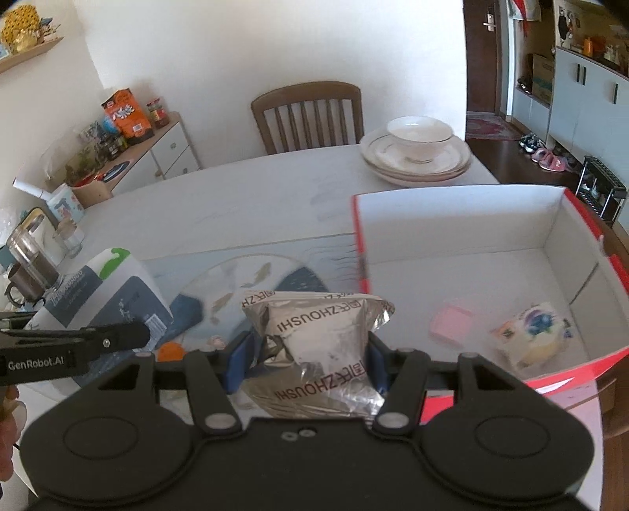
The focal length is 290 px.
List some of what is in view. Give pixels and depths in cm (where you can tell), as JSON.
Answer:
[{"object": "wooden chair", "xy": [310, 114], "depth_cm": 110.2}, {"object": "bowl", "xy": [416, 151], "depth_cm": 42.0}, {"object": "crinkled silver foil packet", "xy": [318, 342], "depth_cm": 12.4}, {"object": "red box", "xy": [569, 365]}, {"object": "small patterned pack", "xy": [530, 334], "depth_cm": 21.2}]

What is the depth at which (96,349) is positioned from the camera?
132 millimetres

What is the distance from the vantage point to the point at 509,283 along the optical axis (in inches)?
11.83

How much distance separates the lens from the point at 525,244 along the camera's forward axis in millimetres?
317

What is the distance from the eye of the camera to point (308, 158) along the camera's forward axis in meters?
0.590

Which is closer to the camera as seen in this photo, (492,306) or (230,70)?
(492,306)

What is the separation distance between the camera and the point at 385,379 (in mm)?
99

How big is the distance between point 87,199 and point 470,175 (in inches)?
41.93

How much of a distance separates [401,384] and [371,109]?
4.173 feet

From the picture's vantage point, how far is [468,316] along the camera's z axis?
0.288 metres

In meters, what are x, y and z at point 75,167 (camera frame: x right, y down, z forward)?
(-0.873, -0.380, 0.787)

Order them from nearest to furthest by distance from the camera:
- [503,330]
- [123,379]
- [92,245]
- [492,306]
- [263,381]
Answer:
[123,379] → [263,381] → [503,330] → [492,306] → [92,245]

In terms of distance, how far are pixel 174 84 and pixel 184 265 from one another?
106.8cm

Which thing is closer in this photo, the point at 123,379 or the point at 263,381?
the point at 123,379

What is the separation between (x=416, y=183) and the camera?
16.34 inches

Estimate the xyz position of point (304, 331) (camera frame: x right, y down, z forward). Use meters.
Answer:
(-0.002, 0.028, 0.128)

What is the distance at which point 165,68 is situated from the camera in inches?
37.21

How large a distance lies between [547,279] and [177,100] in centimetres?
142.8
